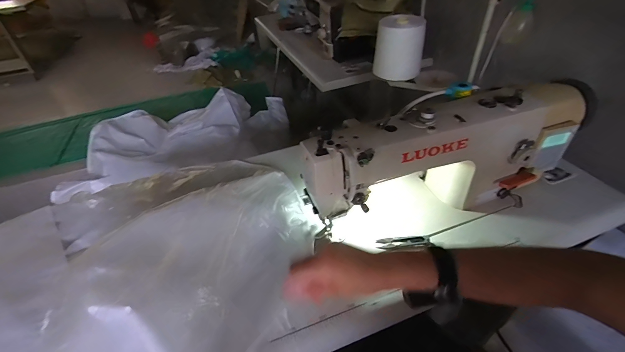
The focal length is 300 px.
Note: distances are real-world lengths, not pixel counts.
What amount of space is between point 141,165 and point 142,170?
3.4cm

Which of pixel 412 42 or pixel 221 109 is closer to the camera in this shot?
pixel 412 42

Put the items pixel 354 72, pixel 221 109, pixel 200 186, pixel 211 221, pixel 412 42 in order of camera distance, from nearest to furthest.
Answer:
1. pixel 211 221
2. pixel 200 186
3. pixel 412 42
4. pixel 354 72
5. pixel 221 109

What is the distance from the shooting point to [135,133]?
70.76 inches

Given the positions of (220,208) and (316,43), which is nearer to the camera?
(220,208)

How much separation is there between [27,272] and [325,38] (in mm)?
1336

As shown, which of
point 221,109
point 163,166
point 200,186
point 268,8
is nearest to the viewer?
point 200,186

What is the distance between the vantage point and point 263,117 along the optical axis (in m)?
1.988

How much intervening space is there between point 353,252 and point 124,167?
156.3 cm

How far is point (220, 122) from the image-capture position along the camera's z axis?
1.708m

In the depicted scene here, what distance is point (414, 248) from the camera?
1.925 ft

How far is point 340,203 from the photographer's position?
51.9 cm

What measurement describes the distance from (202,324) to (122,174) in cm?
155.4

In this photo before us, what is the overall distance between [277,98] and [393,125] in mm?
1568

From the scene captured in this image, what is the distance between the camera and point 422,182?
28.82 inches

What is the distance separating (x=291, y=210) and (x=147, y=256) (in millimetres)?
278

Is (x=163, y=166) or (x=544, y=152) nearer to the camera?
(x=544, y=152)

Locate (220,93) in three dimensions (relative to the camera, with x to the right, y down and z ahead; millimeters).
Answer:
(-576, -520, 1875)

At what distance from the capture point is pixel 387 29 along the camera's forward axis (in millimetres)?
862

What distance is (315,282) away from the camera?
1.175 feet

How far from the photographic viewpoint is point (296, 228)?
61.1 cm

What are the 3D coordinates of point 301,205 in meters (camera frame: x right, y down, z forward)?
(-0.023, 0.065, 0.651)

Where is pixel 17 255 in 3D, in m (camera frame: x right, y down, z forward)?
(-0.567, 0.153, 0.574)
